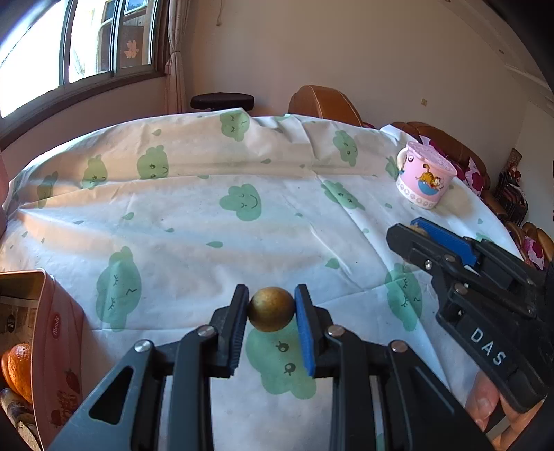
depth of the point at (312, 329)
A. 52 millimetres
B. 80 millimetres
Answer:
B
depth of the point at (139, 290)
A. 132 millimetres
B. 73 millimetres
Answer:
A
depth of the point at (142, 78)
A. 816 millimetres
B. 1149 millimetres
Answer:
B
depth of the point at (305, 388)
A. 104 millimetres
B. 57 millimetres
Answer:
A
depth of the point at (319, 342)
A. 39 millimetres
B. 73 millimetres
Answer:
B
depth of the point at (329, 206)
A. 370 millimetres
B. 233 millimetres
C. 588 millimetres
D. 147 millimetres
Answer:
B
